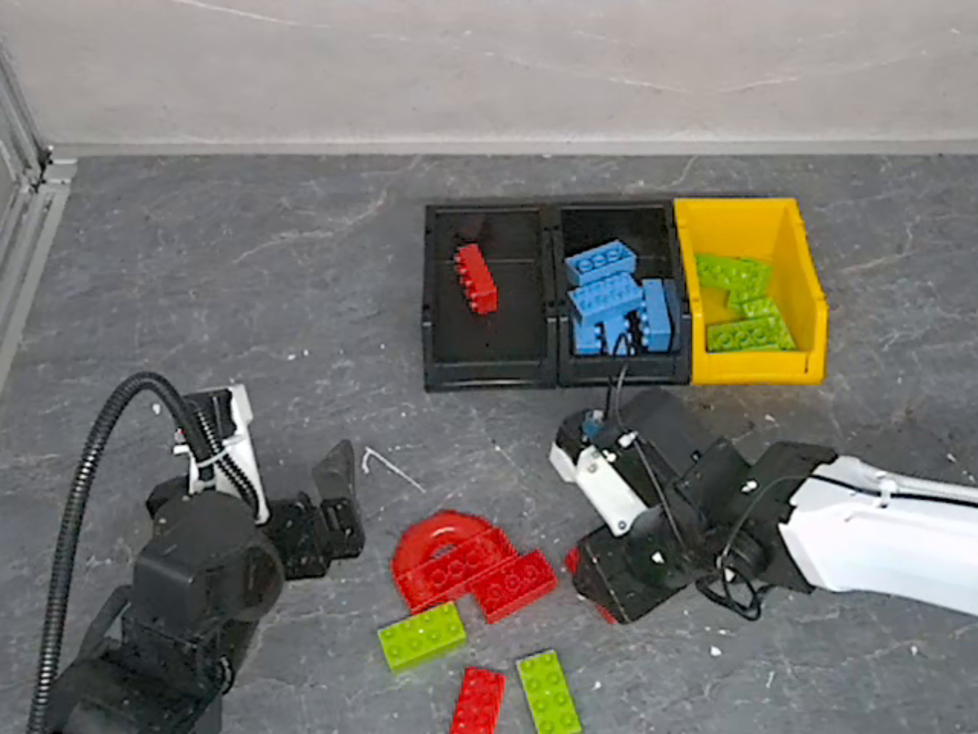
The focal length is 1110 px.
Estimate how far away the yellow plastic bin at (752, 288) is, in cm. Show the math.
Opposite edges: (741, 190), (763, 387)
True size ≈ 19.5 cm
Size in pixels = √((763 - 741)² + (387 - 190)²) = 198 px
Distance = focal length × true size / size in pixels = 1110 × 19.5 / 198 = 109.3 cm
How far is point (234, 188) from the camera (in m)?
1.20
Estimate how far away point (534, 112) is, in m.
1.24
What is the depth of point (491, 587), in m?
0.89
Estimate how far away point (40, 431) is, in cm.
101.3
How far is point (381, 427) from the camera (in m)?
1.01
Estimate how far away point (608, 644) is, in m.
0.89
